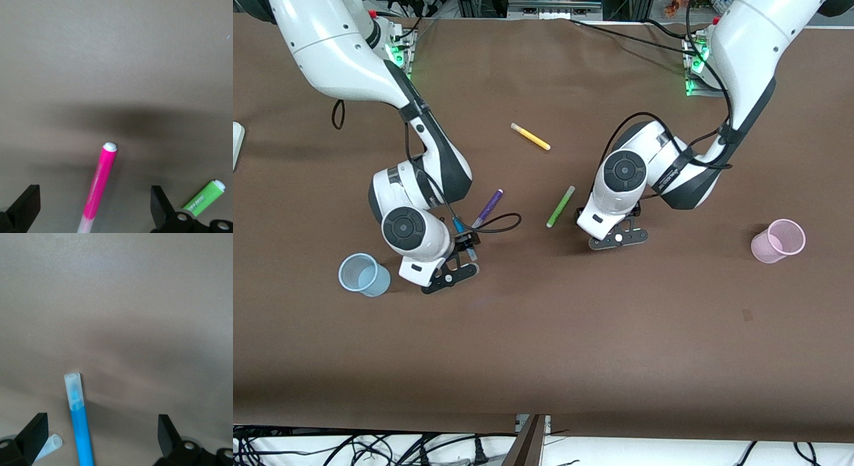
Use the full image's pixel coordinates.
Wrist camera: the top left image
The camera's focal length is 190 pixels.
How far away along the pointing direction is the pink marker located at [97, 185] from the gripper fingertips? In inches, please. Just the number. 1.8
